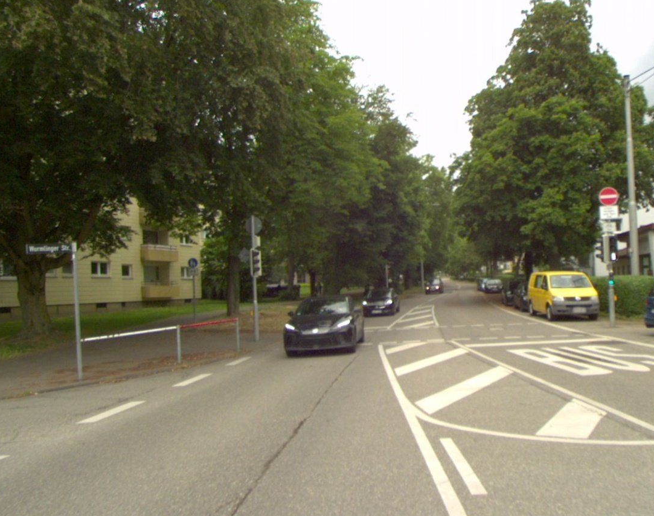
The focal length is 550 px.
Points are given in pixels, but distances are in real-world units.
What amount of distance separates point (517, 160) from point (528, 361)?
22229 mm

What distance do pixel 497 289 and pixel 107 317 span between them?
110 ft

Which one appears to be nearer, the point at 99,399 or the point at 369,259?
the point at 99,399

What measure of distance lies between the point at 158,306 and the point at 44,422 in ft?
106

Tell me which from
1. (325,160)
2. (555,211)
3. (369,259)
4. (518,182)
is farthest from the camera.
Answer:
(369,259)

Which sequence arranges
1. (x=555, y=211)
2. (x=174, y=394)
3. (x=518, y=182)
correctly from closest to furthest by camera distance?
(x=174, y=394) < (x=555, y=211) < (x=518, y=182)

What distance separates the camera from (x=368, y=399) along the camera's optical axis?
8.65 m

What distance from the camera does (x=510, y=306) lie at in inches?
1239

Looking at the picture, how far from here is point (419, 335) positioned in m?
18.8

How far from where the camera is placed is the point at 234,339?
66.9ft

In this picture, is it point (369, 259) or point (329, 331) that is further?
point (369, 259)

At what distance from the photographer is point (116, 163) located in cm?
1635

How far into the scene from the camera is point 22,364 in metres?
16.1

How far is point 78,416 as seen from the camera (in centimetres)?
906

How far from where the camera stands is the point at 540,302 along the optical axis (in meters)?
21.8

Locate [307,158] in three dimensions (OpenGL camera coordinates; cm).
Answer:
(-67, 437, -2494)

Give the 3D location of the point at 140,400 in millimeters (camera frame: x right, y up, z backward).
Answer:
(-3193, -2525, -10040)

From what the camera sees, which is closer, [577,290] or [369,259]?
[577,290]

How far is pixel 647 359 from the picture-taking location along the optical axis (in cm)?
1078

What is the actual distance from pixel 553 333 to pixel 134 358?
12870 millimetres

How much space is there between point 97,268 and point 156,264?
498cm

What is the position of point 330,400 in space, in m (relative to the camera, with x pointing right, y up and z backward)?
(0.11, -2.24, -8.57)

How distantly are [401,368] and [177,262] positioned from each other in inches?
1374
